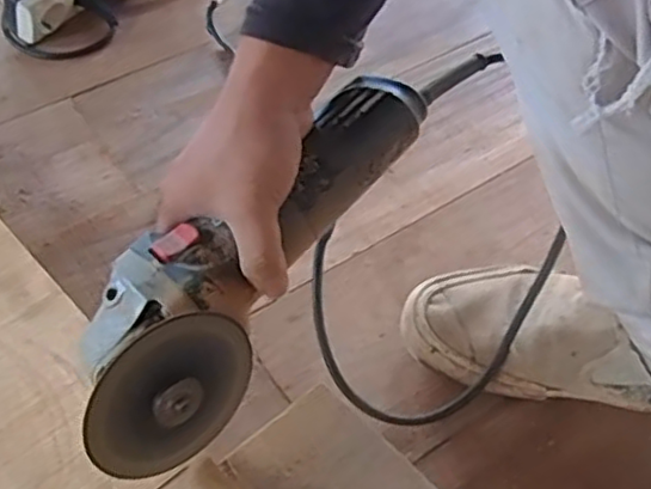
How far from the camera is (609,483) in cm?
50.3

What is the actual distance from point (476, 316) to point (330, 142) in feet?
0.594

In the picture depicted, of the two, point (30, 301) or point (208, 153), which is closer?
point (208, 153)

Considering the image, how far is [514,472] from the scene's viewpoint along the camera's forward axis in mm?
510

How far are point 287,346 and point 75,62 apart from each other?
434 mm

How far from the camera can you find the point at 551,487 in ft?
1.640

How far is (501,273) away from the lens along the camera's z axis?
581mm

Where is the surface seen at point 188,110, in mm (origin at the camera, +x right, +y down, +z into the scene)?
(-139, -135, 752)

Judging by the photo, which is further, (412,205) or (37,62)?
(37,62)

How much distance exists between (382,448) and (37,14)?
0.625 m

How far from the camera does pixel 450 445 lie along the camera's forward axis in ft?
1.731

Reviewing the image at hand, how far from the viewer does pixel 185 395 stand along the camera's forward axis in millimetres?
397

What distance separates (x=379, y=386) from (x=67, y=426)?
0.220 metres

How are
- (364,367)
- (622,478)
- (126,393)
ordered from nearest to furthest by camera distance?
(126,393)
(622,478)
(364,367)

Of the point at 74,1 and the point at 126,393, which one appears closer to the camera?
the point at 126,393

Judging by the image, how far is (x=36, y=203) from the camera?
2.228 feet

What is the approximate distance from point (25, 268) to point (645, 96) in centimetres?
44.1

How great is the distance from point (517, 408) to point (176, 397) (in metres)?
0.265

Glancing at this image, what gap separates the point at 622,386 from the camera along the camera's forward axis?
1.636 feet

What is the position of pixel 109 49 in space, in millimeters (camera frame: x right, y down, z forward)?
(-240, -216, 824)

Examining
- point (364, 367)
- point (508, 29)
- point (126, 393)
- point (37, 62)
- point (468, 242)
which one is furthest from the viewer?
point (37, 62)

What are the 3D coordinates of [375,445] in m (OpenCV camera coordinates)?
(0.030, 0.122, 0.455)

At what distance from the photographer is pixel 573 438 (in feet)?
1.719
